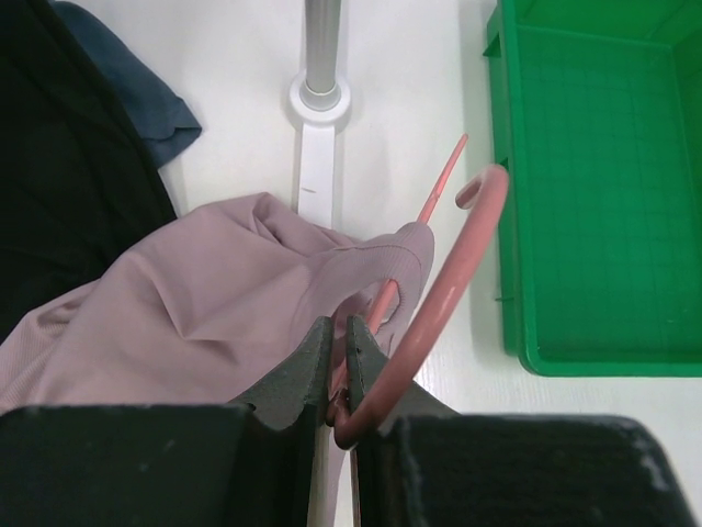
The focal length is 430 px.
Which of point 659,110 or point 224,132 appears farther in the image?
point 659,110

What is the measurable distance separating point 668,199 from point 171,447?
1.755 ft

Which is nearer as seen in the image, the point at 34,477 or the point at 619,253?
the point at 34,477

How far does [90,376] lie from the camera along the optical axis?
287 millimetres

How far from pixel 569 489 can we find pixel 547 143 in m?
0.46

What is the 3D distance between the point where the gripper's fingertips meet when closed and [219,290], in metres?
0.20

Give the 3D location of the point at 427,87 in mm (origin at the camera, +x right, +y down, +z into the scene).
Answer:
(76, -179, 426)

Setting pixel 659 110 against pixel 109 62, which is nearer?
pixel 109 62

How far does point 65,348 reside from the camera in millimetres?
283

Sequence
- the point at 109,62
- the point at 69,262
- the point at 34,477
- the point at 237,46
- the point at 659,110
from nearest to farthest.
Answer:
1. the point at 34,477
2. the point at 69,262
3. the point at 109,62
4. the point at 237,46
5. the point at 659,110

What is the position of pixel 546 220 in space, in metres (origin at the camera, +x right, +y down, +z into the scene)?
(0.189, -0.045, 0.413)

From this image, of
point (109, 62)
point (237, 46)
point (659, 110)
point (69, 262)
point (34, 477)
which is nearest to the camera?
point (34, 477)

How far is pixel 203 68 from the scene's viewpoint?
15.59 inches

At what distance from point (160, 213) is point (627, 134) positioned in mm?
464

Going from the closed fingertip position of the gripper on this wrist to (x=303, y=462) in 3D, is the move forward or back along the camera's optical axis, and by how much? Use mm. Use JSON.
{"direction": "back", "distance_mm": 97}

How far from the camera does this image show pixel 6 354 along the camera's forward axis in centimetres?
29.0

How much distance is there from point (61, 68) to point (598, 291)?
47.5 cm

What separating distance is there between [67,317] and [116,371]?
0.170ft

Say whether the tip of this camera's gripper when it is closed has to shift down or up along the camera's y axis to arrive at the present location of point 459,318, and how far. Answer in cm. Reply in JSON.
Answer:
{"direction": "down", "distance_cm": 2.6}

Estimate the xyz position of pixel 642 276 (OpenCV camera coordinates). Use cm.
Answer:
(28.4, 0.9, 41.5)

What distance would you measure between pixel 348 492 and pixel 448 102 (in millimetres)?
368

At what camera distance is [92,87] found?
30.6cm

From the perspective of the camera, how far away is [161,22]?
15.74 inches

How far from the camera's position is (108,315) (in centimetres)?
29.3

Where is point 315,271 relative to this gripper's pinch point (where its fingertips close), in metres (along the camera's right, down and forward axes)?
(-0.021, -0.017, 0.156)

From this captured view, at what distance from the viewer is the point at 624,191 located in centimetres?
43.2

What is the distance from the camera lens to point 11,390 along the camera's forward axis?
283 mm
